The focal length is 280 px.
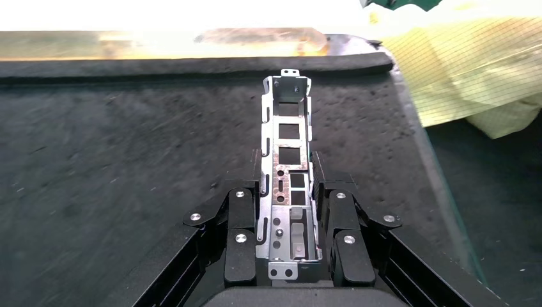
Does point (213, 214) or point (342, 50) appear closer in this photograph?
point (213, 214)

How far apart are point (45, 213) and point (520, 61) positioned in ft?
1.51

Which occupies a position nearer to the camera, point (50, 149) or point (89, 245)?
point (89, 245)

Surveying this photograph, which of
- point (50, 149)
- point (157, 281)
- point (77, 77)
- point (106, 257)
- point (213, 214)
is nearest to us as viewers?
point (157, 281)

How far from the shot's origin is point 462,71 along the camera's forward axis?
32.5 cm

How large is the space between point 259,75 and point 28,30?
240mm

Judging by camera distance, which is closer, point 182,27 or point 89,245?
point 89,245

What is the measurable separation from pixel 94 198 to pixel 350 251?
0.625ft

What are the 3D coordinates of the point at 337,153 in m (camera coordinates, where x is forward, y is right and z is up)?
(0.233, 0.054, 0.003)

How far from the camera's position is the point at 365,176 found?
22.4 cm

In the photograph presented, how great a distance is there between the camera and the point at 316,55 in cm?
27.8

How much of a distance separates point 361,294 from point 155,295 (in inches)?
2.15

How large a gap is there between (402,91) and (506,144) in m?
0.19

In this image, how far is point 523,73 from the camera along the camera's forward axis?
0.966ft

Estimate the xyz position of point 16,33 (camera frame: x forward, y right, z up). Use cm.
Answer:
(27.7, -25.6, 12.3)

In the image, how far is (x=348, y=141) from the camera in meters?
0.24

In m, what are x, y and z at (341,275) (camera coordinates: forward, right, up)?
(0.079, 0.020, -0.034)

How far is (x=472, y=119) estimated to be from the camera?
1.111 feet

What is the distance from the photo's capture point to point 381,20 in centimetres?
43.8

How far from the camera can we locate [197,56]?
0.28m

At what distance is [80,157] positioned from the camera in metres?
0.22

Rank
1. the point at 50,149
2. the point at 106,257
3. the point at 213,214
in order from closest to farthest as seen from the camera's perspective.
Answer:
the point at 213,214 < the point at 106,257 < the point at 50,149

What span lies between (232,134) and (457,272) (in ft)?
0.61
